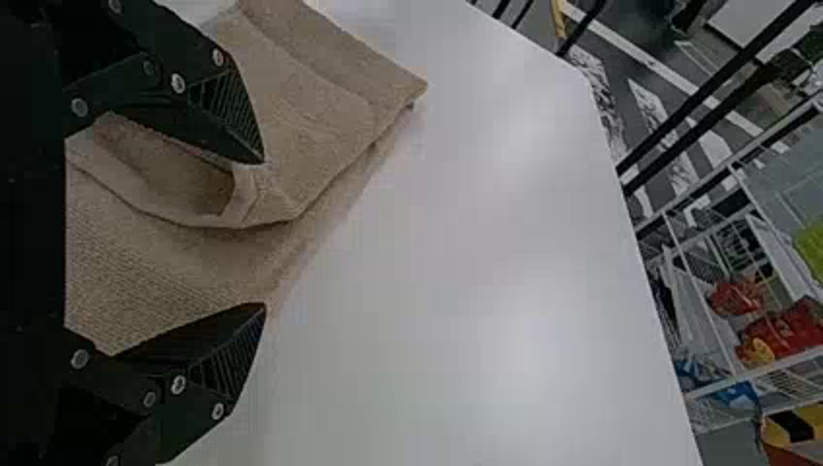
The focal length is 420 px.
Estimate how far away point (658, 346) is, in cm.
37.6
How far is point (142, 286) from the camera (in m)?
0.207
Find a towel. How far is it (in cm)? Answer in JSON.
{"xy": [195, 233], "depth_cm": 23.4}
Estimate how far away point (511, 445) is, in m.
0.254
